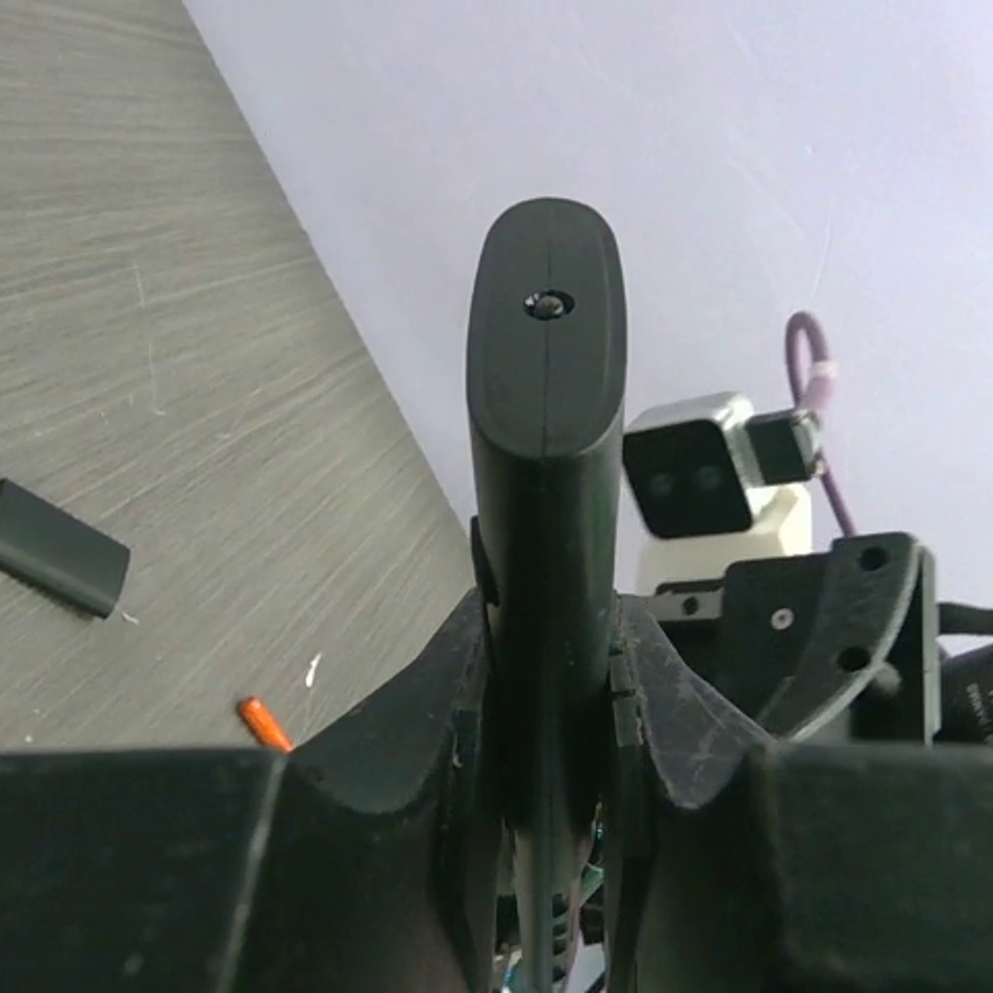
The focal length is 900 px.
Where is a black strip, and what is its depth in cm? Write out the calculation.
Position in the image: (36, 543)
Edge pixels: (35, 586), (71, 518)
Size in the image = √((71 - 35)² + (586 - 518)²) = 77 px
True size ≈ 3.3 cm
Distance = focal length · true size / size in the image = 900 · 3.3 / 77 = 38.6 cm
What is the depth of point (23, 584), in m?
0.365
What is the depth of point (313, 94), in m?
0.703
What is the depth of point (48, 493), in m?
0.393
